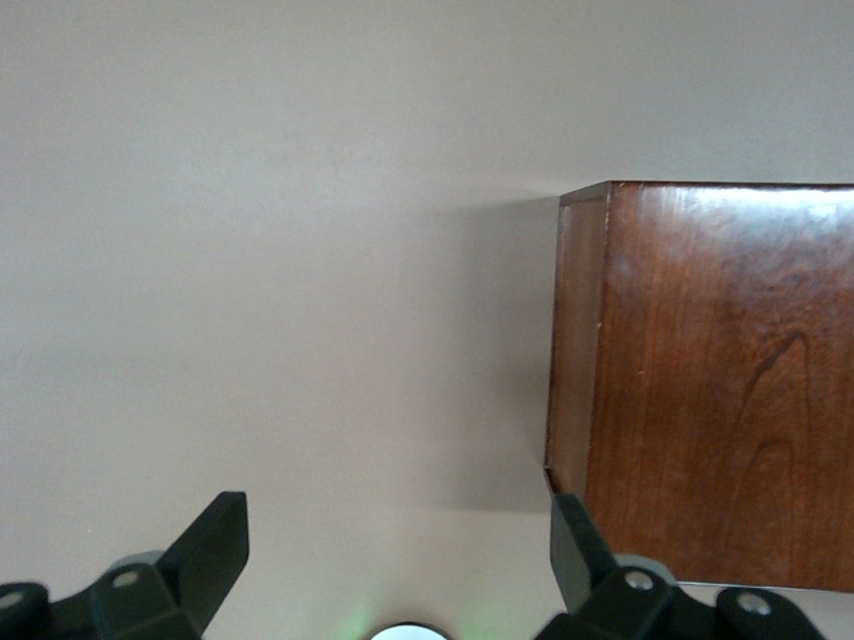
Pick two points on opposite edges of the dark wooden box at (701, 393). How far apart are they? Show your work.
True size ~ 33.7 cm
Endpoints: (698, 580), (706, 184)
Size in the image = sqrt((706 - 698)**2 + (580 - 184)**2) = 396 px
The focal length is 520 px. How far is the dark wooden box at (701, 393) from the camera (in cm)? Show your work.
Distance = focal length * true size / size in the image = 520 * 33.7 / 396 = 44.3 cm
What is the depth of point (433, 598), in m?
0.71
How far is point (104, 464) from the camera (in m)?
0.70
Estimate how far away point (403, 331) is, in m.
0.64
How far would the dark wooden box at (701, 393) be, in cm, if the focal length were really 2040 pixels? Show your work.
Distance = focal length * true size / size in the image = 2040 * 33.7 / 396 = 173.6 cm
